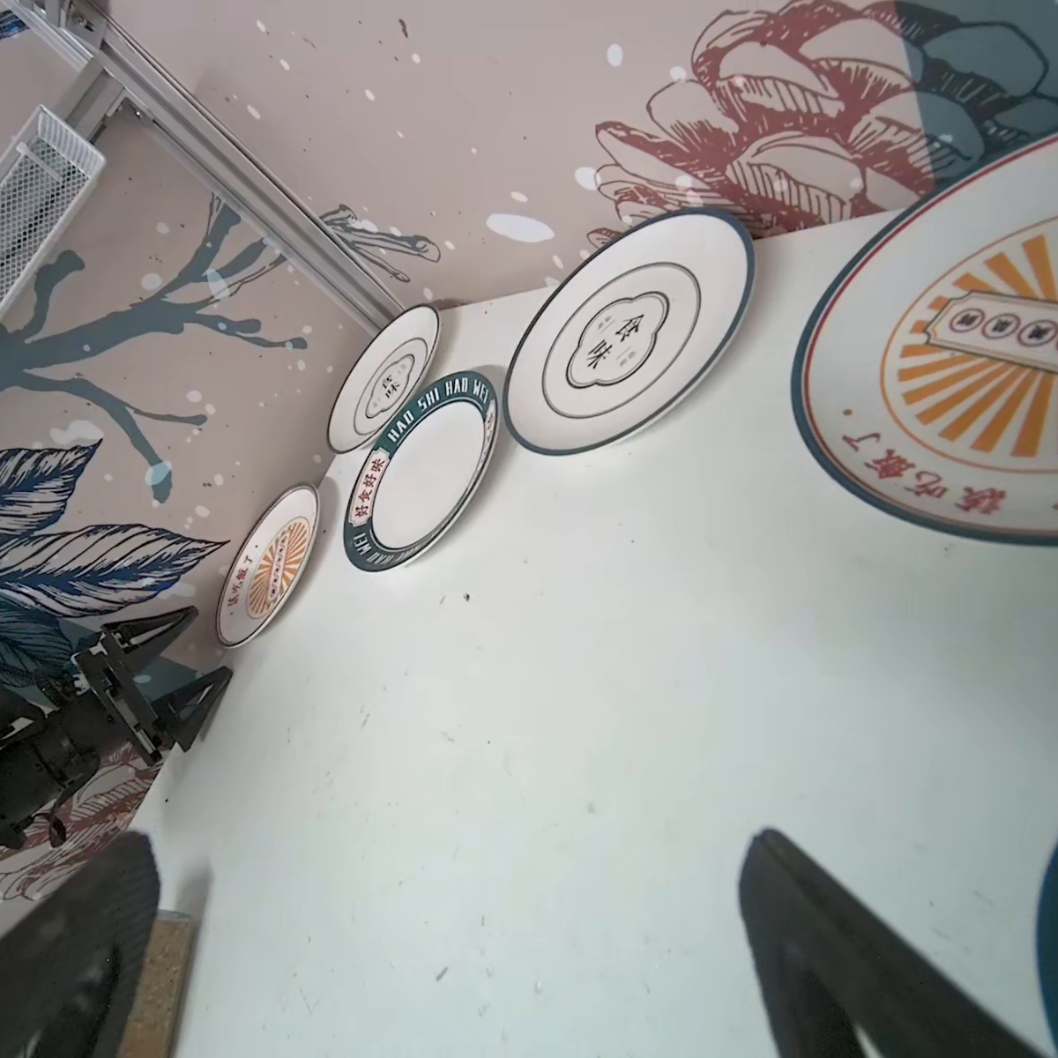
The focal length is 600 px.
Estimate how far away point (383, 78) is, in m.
0.44
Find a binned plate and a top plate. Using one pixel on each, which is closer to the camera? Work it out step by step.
Binned plate: pixel (1048, 361), depth: about 21.8 cm
Top plate: pixel (391, 368), depth: about 64.1 cm
Comparison: 21.8 < 64.1
Closer to the camera: binned plate
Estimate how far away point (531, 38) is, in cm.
35.4
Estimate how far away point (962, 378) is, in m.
0.24
